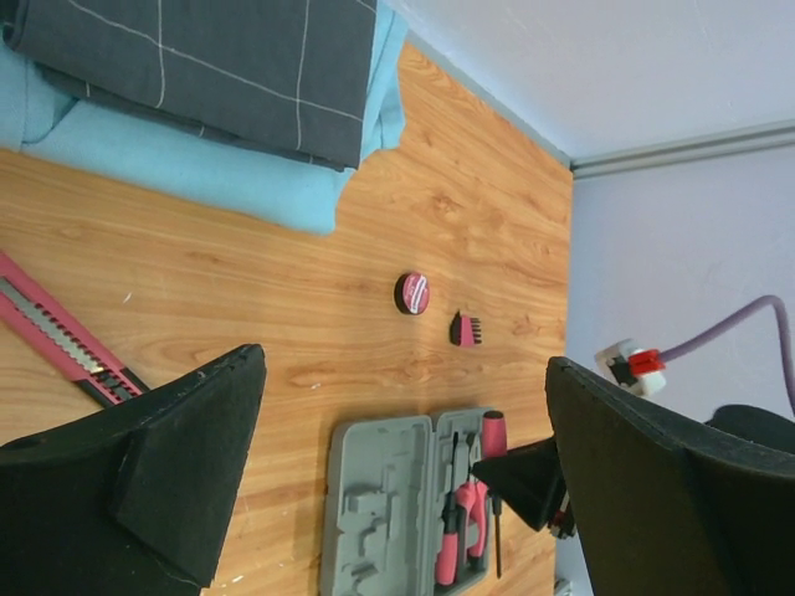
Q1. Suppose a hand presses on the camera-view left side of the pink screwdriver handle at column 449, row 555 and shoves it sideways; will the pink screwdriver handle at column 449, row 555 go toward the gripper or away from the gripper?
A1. Away from the gripper

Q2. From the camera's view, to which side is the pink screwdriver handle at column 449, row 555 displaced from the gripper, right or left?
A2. Right

